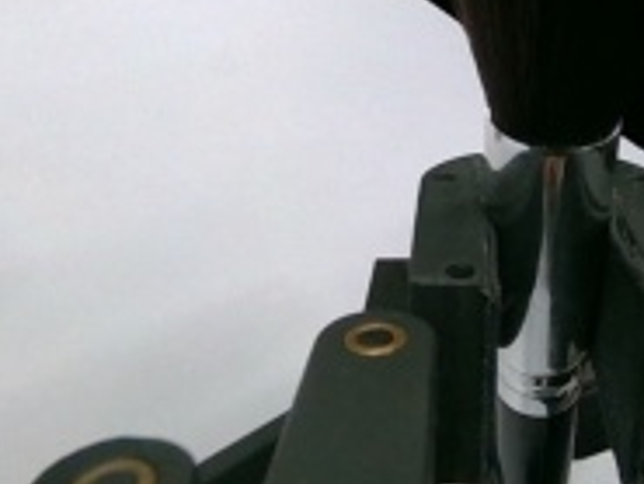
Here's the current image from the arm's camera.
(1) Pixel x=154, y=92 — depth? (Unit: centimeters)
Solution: 38.4 cm
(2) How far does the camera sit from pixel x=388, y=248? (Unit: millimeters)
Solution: 337 mm
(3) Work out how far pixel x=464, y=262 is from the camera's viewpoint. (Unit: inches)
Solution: 3.1 in
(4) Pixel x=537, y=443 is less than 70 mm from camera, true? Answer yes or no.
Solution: No
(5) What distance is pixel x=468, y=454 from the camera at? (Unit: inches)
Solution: 3.2 in
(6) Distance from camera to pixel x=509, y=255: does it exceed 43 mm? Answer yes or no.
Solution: Yes
